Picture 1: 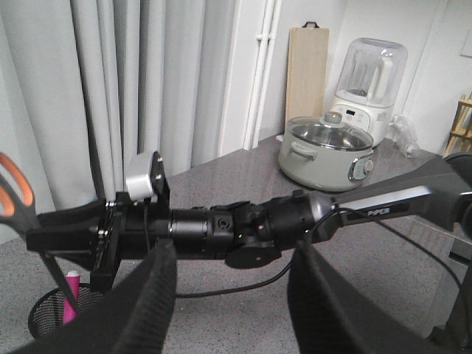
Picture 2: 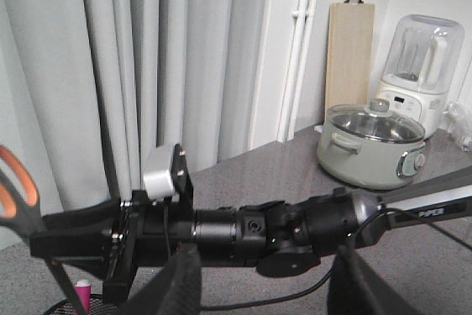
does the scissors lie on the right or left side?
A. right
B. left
B
